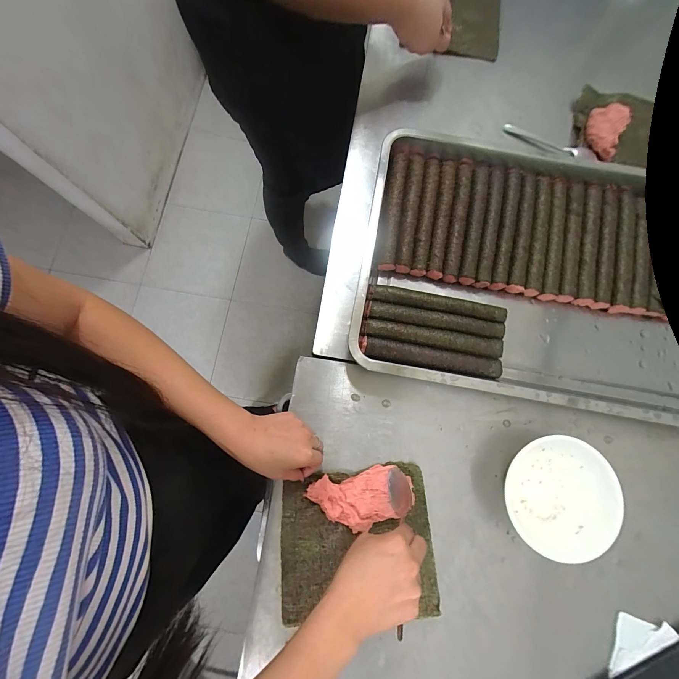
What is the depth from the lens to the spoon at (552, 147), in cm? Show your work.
Edges: (502, 130), (598, 160)
Actual size across the line of sight: about 17.4 cm
Apparent size = sqrt((598 - 502)^2 + (160 - 130)^2) = 101 px
Focal length: about 300 px
Distance = focal length * actual size / apparent size = 300 * 17.4 / 101 = 51.7 cm
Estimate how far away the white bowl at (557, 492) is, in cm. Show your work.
Edges: (564, 435), (565, 564)
Actual size across the line of sight: about 17.1 cm
Apparent size = sqrt((565 - 564)^2 + (564 - 435)^2) = 129 px
Distance = focal length * actual size / apparent size = 300 * 17.1 / 129 = 39.8 cm
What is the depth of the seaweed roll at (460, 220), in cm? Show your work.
Edges: (467, 158), (449, 283)
Actual size across the line of sight: about 20.0 cm
Apparent size = sqrt((467 - 449)^2 + (283 - 158)^2) = 126 px
Distance = focal length * actual size / apparent size = 300 * 20.0 / 126 = 47.6 cm
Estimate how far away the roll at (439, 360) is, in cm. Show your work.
Edges: (359, 346), (502, 372)
Actual size across the line of sight: about 21.2 cm
Apparent size = sqrt((502 - 359)^2 + (372 - 346)^2) = 145 px
Distance = focal length * actual size / apparent size = 300 * 21.2 / 145 = 43.9 cm
